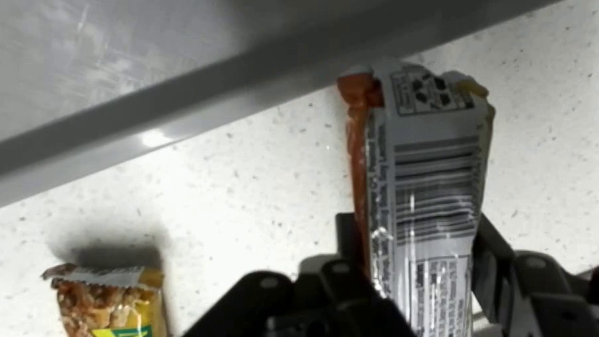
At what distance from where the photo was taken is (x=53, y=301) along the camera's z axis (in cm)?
23.2

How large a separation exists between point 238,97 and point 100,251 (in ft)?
0.333

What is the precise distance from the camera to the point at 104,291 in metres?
0.211

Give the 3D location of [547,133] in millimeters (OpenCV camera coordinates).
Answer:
(121, -17, 232)

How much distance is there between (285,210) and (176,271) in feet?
0.202

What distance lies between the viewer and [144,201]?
8.56 inches

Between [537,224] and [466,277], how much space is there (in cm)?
13.4

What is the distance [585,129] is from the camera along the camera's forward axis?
0.234 m

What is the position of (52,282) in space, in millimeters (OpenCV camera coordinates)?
(-106, 49, 212)

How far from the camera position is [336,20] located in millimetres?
193

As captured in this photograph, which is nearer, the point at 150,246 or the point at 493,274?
the point at 493,274

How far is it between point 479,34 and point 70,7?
0.161m

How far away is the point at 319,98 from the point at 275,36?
0.033 meters

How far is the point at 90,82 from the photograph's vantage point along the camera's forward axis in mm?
191

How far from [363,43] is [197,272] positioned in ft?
0.439

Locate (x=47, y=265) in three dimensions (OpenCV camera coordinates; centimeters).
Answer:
(-11.5, 4.4, 22.4)

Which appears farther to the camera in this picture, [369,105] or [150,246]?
[150,246]

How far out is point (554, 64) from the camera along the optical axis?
0.713ft

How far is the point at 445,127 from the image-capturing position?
0.130m

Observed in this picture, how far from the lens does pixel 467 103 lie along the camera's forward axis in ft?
0.427

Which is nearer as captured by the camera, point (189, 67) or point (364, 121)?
point (364, 121)

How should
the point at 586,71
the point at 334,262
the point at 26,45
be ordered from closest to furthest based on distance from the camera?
the point at 334,262 < the point at 26,45 < the point at 586,71

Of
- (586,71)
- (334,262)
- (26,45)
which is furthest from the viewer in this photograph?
(586,71)
